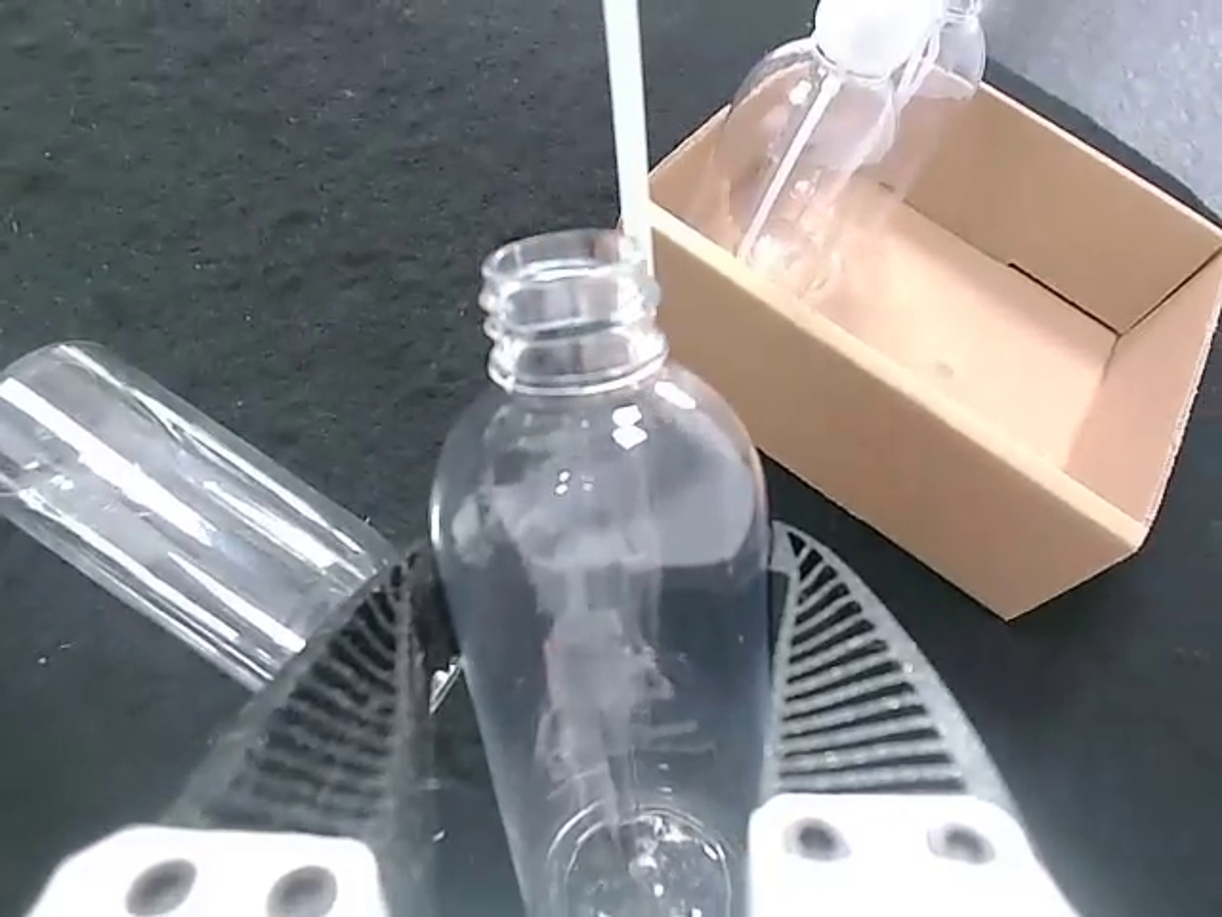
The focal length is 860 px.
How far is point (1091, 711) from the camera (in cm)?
23.3
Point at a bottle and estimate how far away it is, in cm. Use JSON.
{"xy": [600, 516], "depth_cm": 10.6}
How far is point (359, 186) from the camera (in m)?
0.28
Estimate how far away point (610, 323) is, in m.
0.10
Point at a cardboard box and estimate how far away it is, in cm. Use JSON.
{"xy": [982, 392], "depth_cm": 28.7}
